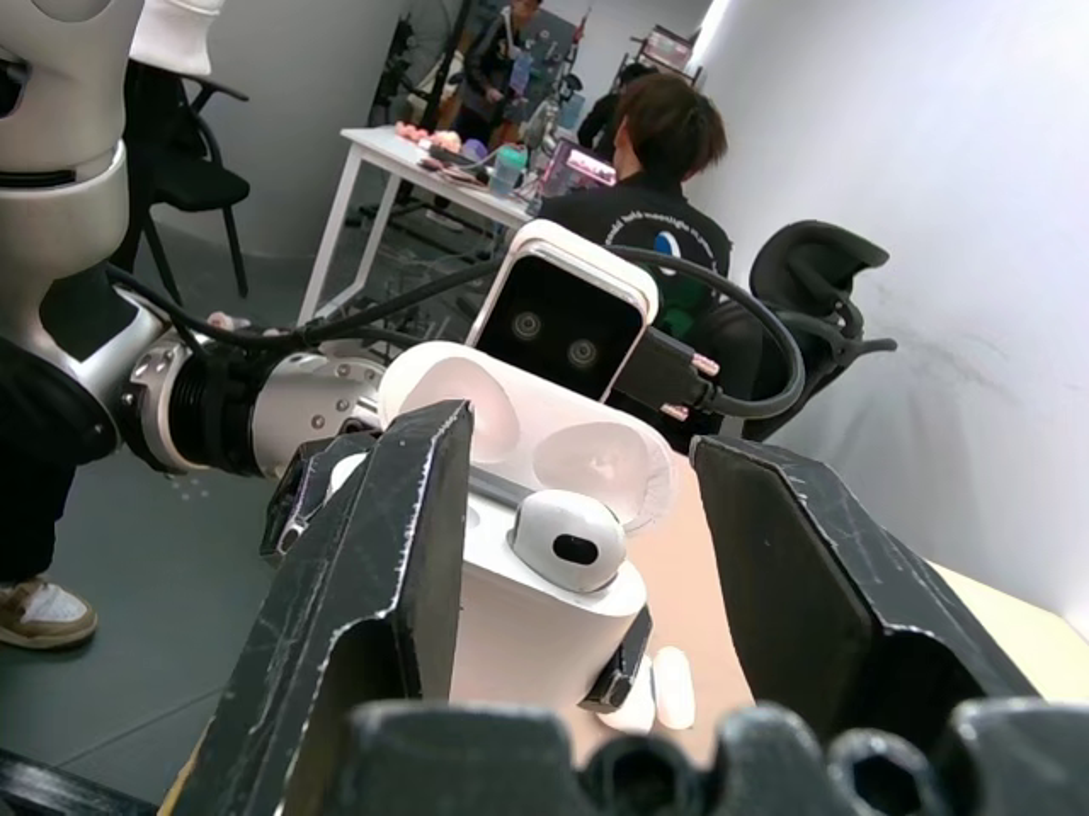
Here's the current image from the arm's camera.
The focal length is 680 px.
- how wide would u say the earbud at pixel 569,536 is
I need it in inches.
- Approx. 0.7 in
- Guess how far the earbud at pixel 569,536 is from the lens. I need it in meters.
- Approx. 0.112 m
